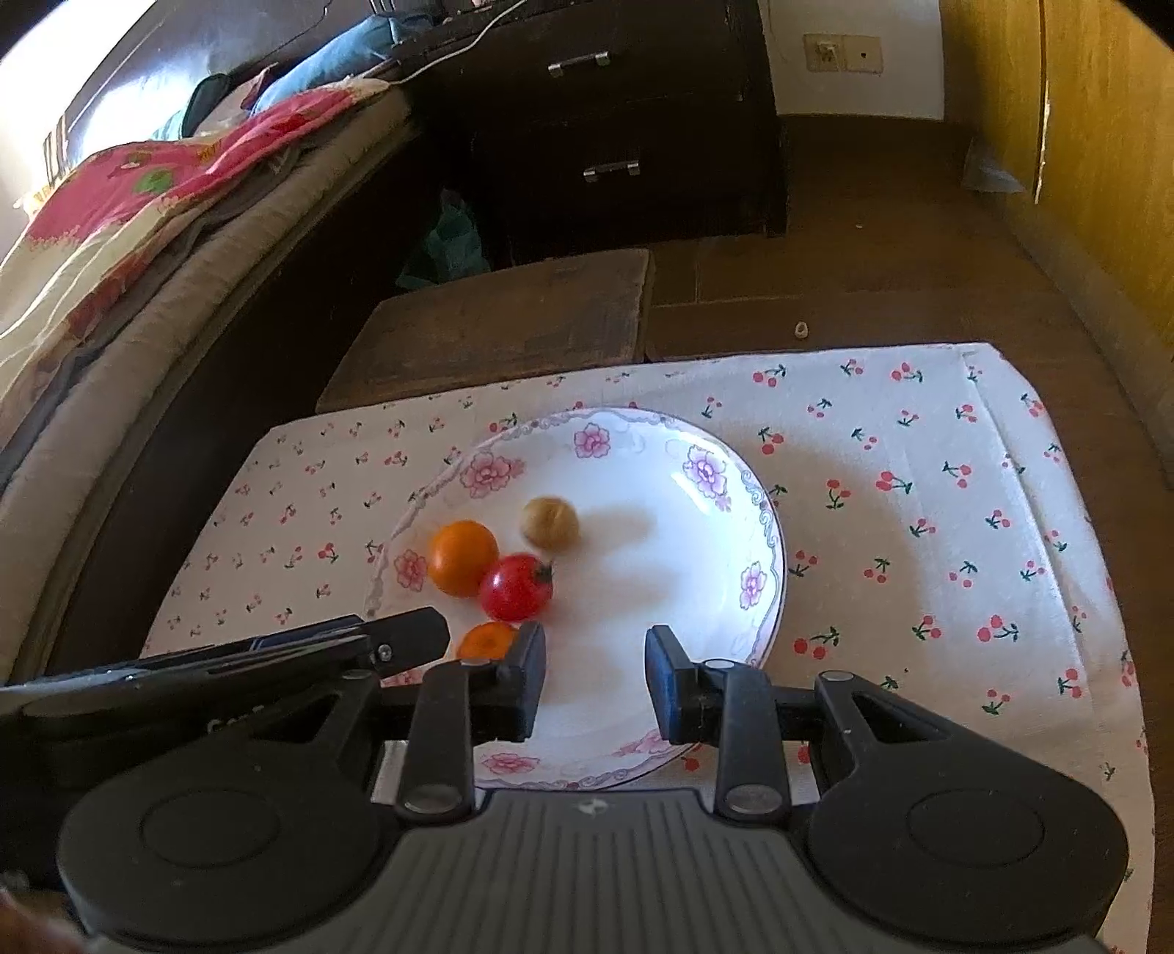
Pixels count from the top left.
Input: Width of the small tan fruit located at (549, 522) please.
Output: The breadth of the small tan fruit located at (549, 522) is about 29 mm.
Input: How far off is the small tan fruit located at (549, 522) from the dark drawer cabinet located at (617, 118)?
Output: From the dark drawer cabinet to the small tan fruit located at (549, 522) it is 744 mm.
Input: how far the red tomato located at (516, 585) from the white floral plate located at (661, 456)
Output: distance from the red tomato to the white floral plate is roughly 93 mm
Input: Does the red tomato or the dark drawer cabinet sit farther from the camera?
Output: Between the dark drawer cabinet and the red tomato, the one that lies farther from the camera is the dark drawer cabinet.
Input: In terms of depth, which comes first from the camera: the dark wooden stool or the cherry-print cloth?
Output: In the depth comparison of the dark wooden stool and the cherry-print cloth, the closer one is the cherry-print cloth.
